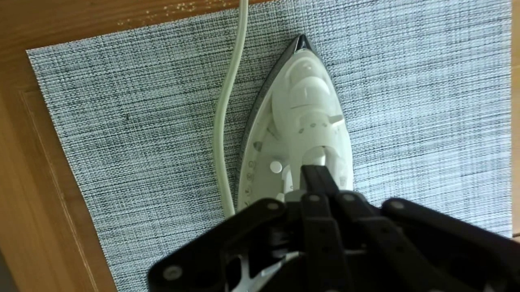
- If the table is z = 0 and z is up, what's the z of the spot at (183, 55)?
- It's 0.000m up.
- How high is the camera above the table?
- It's 0.292m up.
